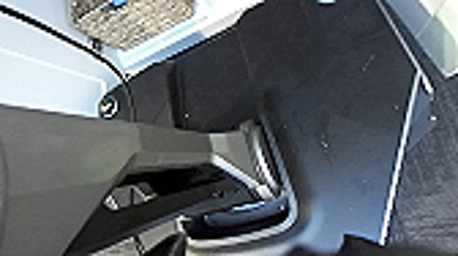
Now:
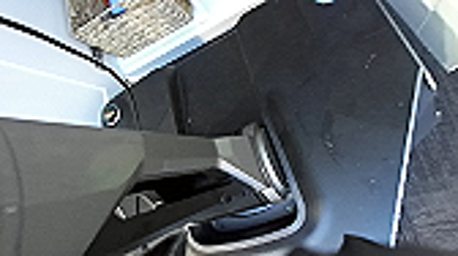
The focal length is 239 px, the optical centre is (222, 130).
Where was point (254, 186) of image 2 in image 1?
[248, 183]
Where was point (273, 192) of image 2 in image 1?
[266, 189]
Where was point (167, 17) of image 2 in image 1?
[168, 12]
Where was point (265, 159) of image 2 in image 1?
[260, 157]
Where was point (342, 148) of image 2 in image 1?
[336, 148]
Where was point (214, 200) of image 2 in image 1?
[206, 195]
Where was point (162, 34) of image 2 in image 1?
[162, 28]
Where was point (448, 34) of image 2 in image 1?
[448, 39]
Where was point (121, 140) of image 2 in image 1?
[114, 130]
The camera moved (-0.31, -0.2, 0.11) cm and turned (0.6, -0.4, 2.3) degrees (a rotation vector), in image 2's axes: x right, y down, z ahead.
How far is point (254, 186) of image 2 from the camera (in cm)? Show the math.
In image 1: (248, 183)
Lens distortion: small
With the camera's turn undone = (248, 183) rotated by (-0.6, 0.4, -2.3) degrees = (252, 185)
Shift in x = 252 - 254 = -2 px, too small to triangulate
Depth by eye ≈ 29.7 cm
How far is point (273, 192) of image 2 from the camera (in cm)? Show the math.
In image 1: (266, 189)
Lens distortion: small
With the camera's turn undone = (266, 189) rotated by (-0.6, 0.4, -2.3) degrees = (270, 190)
Shift in x = 270 - 273 = -3 px, too small to triangulate
Depth by eye ≈ 32.3 cm
